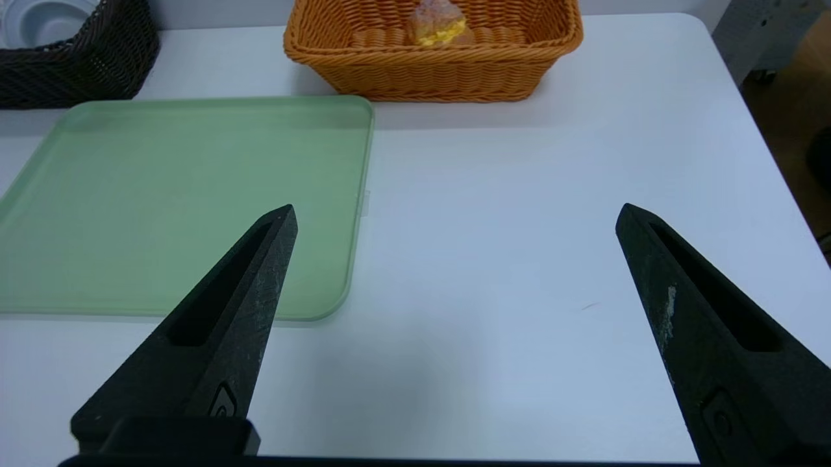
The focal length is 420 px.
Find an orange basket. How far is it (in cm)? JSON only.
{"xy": [345, 39], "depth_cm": 51.8}
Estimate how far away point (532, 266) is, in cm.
36.5
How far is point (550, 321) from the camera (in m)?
0.339
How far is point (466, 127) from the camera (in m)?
0.455
